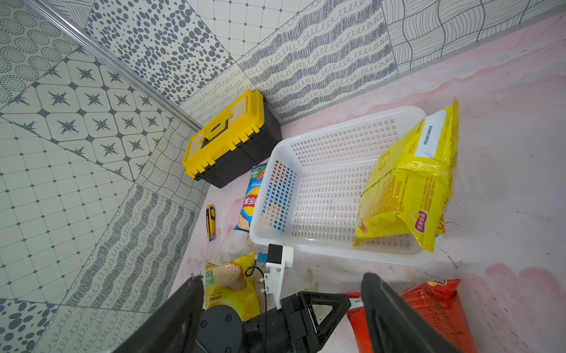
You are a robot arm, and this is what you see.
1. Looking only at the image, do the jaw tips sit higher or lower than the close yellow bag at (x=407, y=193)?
lower
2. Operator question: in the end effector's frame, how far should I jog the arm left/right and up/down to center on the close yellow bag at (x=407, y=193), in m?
0.146 meters to the right, then 0.035 meters down
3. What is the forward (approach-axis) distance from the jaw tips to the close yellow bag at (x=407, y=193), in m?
0.134 meters
